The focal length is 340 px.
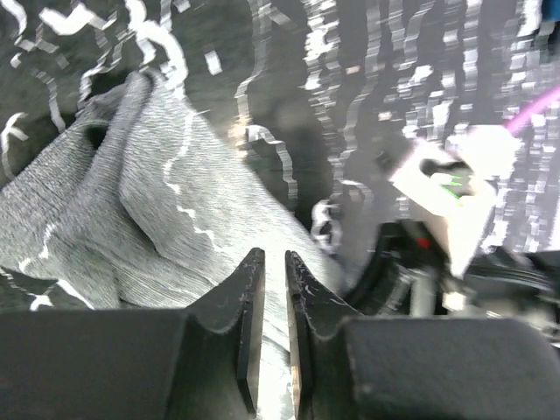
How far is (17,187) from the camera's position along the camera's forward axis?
13.2 centimetres

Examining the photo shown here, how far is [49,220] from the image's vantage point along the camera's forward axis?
13.8 cm

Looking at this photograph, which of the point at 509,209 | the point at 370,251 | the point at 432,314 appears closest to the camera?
the point at 432,314

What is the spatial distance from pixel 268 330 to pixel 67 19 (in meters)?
0.198

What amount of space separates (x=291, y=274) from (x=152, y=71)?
11.5cm

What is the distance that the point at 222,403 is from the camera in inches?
2.36

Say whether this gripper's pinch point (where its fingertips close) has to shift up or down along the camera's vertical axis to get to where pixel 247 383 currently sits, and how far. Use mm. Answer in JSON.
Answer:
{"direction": "down", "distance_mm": 18}

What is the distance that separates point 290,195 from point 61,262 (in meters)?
0.131

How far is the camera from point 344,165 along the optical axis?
247 mm

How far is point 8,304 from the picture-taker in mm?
143

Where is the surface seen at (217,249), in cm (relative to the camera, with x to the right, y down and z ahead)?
(-3.5, 2.0, 18.9)

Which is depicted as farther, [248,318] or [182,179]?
[182,179]

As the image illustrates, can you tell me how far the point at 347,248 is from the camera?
27.0 cm

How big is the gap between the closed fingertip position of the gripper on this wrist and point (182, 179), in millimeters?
62

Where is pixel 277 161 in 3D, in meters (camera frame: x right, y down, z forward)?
(-0.002, -0.032, 0.210)

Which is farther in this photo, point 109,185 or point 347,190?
point 347,190

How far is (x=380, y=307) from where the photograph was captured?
8.05 inches

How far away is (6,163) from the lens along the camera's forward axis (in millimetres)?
132

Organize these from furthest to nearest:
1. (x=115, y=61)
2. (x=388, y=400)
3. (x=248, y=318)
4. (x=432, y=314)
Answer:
(x=432, y=314) > (x=115, y=61) > (x=248, y=318) > (x=388, y=400)

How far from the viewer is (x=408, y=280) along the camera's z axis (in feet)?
0.604

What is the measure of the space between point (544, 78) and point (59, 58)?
1.743ft

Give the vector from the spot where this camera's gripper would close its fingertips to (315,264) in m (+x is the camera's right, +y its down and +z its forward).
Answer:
(0.025, 0.016, 0.083)

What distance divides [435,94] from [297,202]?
0.170 metres

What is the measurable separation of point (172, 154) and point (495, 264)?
0.640 feet

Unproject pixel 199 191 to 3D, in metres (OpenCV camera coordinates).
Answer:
(-0.042, -0.011, 0.175)

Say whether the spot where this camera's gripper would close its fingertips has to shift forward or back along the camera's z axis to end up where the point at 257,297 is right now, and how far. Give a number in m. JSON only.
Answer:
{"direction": "back", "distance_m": 0.049}

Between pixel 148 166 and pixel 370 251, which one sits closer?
pixel 148 166
